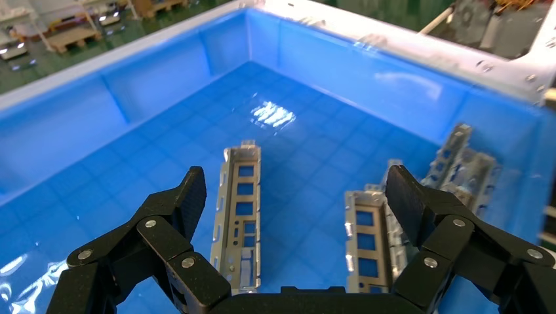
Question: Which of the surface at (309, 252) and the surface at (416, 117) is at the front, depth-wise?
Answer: surface at (309, 252)

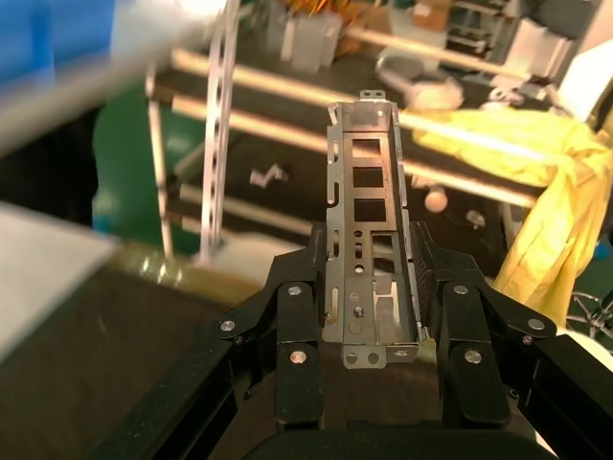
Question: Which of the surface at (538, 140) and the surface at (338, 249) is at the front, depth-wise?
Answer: surface at (338, 249)

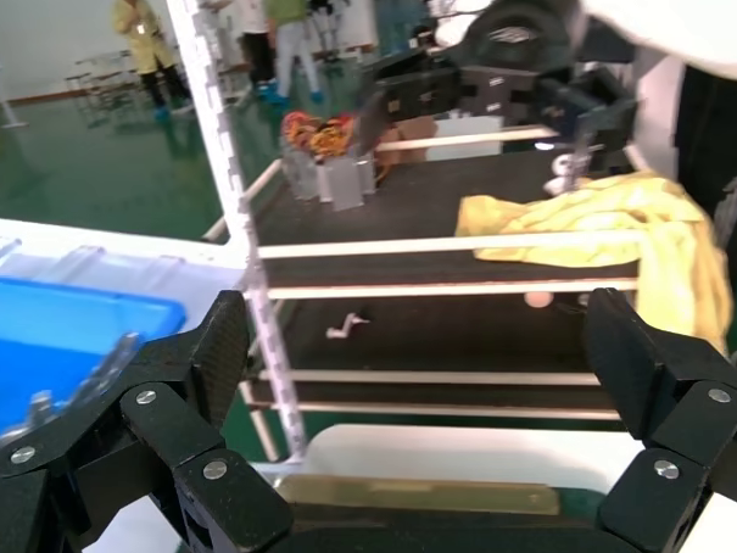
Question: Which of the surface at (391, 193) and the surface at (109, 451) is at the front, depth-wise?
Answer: surface at (109, 451)

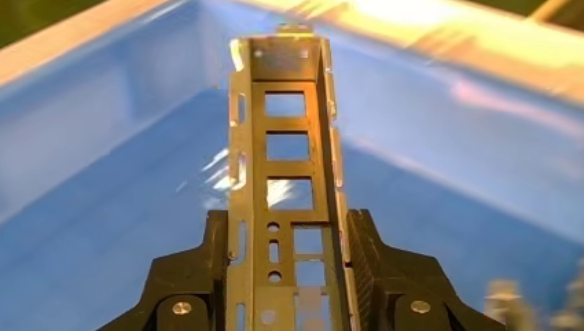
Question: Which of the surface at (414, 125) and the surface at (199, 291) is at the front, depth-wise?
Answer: surface at (199, 291)

